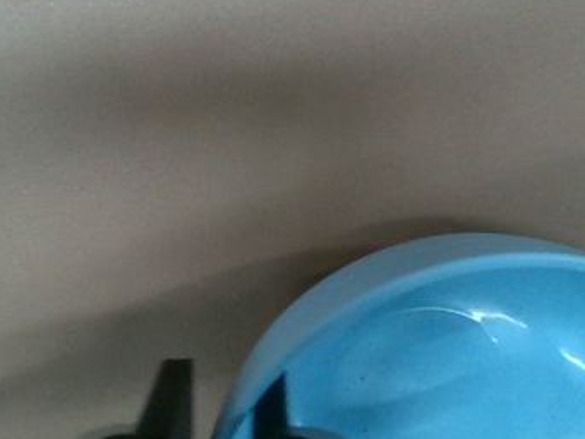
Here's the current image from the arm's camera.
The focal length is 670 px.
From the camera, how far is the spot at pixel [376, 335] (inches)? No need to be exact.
Its depth is about 8 in.

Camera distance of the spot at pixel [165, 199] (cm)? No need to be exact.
About 18 cm.

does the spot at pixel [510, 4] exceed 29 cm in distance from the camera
nope

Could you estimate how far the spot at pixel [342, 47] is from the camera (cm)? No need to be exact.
Somewhere near 17 cm.

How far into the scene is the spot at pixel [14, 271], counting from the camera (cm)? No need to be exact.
Maybe 18 cm.

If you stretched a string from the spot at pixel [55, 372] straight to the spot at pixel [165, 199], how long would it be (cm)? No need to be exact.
Straight line: 6 cm.

